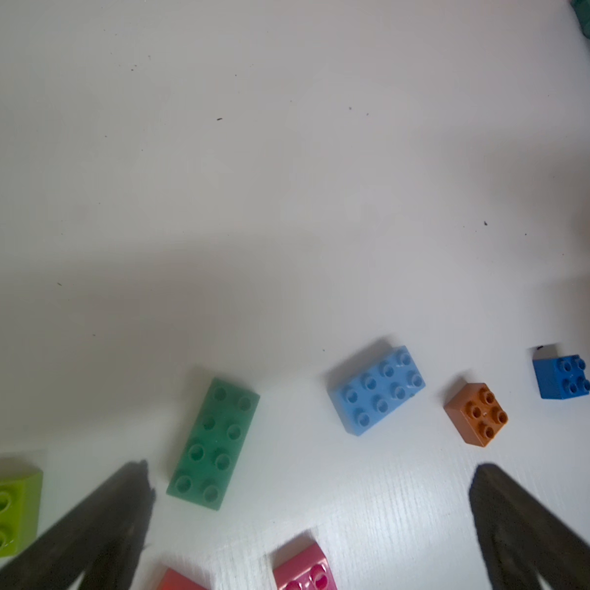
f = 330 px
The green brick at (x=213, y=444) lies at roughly 19 centimeters from the camera.
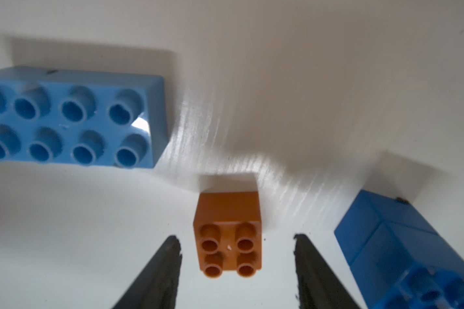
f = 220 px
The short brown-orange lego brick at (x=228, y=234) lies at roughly 10 centimeters from the camera.
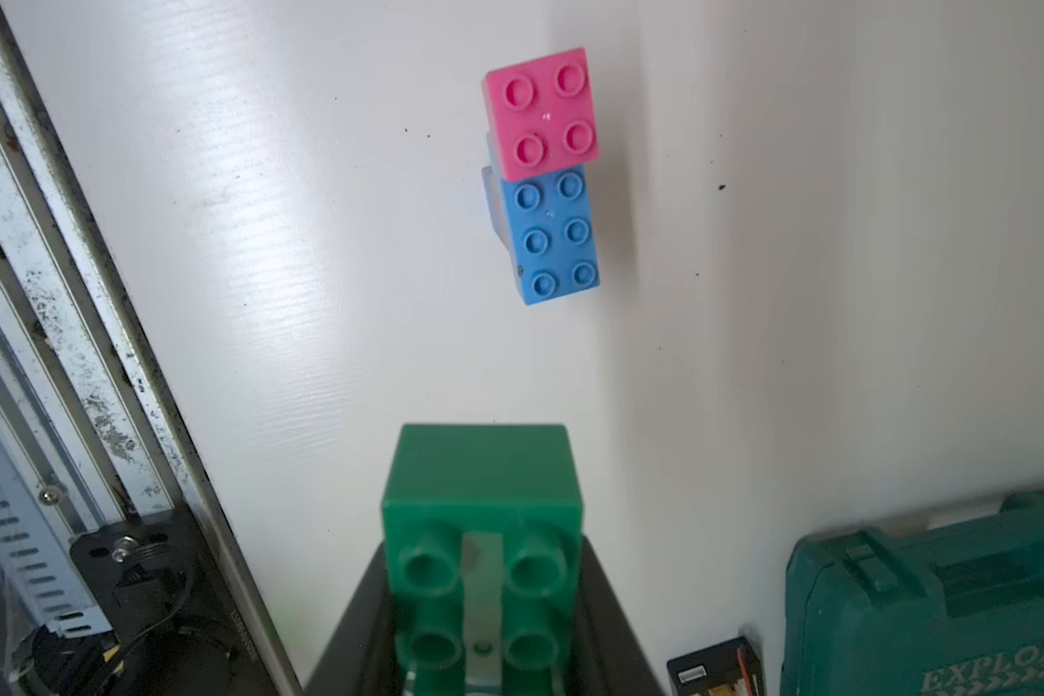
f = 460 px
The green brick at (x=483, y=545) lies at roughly 7 centimeters from the camera.
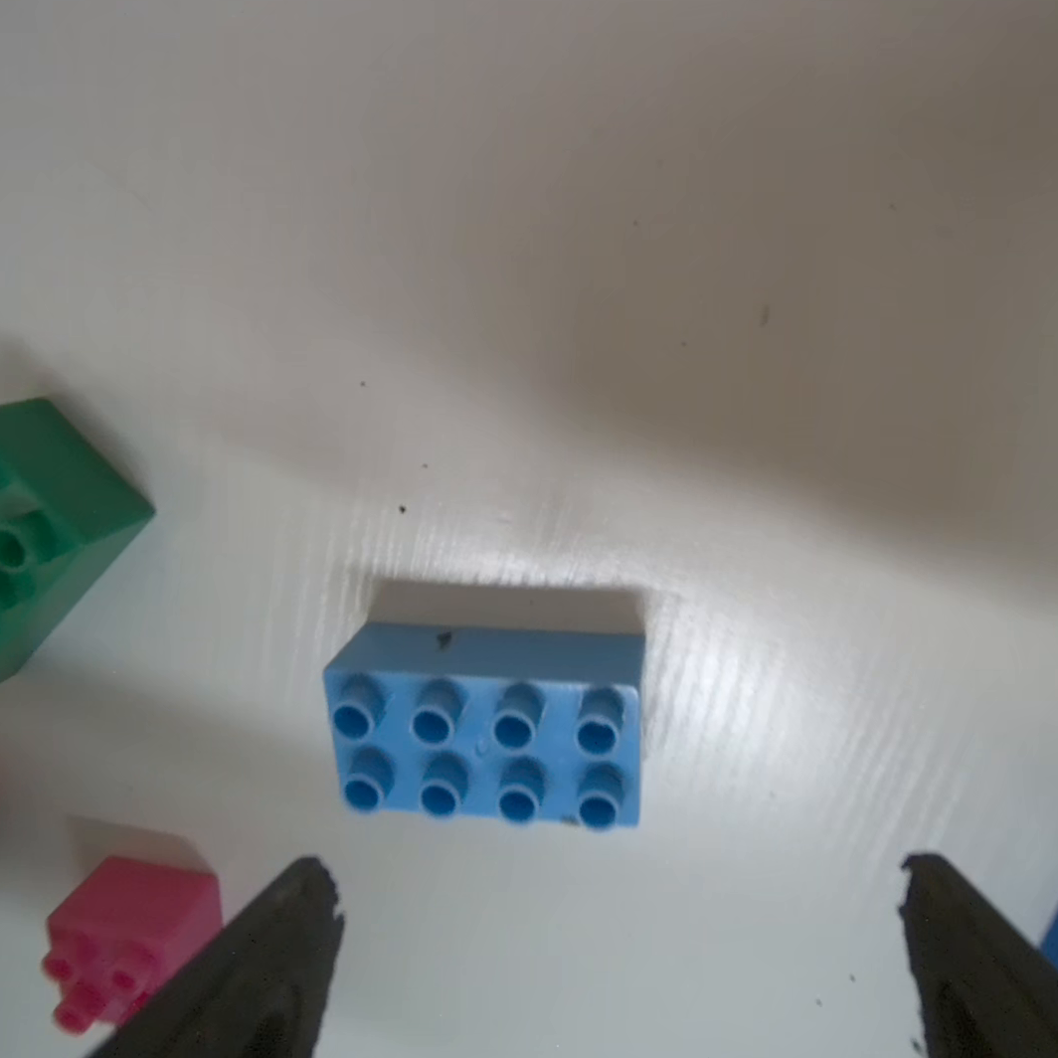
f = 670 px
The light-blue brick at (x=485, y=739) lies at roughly 13 centimeters from the camera.
